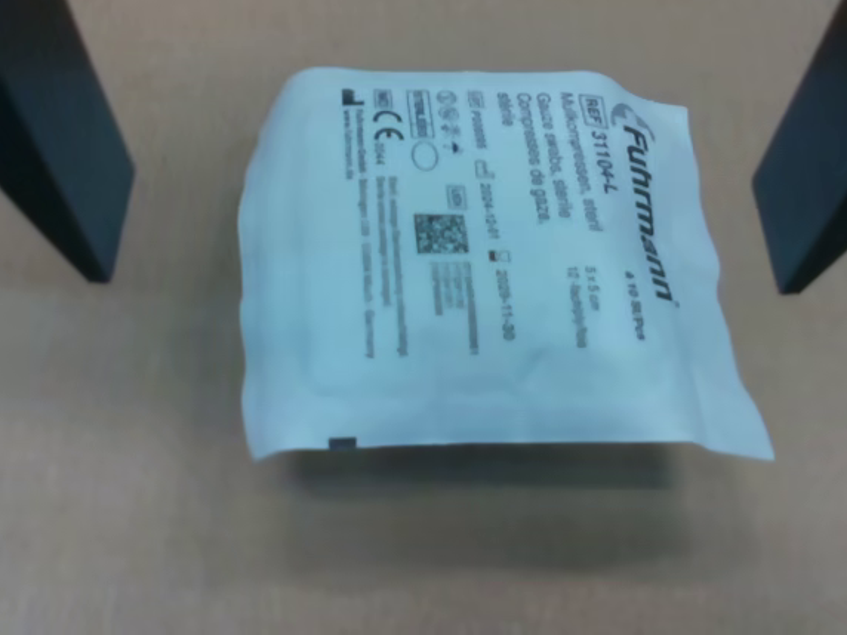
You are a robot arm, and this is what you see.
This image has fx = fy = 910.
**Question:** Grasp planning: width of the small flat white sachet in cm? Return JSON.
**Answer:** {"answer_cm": 8.4}

